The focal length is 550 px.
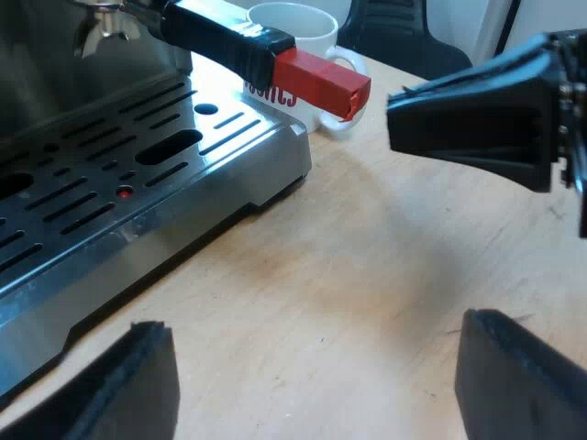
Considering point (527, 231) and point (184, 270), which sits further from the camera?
point (527, 231)

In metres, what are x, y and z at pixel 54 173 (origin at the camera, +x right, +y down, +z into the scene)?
(-0.153, -0.038, 0.349)

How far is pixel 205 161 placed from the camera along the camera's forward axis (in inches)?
14.82

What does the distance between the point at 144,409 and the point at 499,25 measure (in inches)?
53.79

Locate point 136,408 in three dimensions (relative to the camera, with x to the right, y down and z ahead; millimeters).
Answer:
(-28, 30, 96)

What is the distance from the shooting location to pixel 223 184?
0.372 metres

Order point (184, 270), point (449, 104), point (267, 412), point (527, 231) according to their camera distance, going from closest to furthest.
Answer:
point (449, 104), point (267, 412), point (184, 270), point (527, 231)

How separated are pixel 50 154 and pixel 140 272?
10.5 cm

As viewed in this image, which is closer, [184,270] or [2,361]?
[2,361]

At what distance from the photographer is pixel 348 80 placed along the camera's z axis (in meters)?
0.266

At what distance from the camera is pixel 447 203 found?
47.0 cm

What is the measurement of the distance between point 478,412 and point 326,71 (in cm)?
19.7

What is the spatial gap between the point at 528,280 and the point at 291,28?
0.309 m

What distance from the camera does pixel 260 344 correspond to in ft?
1.111

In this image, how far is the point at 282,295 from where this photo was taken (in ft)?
1.214

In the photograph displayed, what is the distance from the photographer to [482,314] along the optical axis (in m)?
0.112

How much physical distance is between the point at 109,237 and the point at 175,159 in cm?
8.3

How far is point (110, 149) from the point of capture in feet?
1.229

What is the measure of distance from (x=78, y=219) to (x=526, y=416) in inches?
11.21

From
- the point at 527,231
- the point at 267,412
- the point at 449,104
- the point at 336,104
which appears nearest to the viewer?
the point at 449,104

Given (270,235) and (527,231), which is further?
(527,231)

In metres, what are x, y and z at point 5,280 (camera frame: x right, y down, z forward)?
(-0.147, 0.023, 0.280)

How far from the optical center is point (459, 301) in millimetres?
386
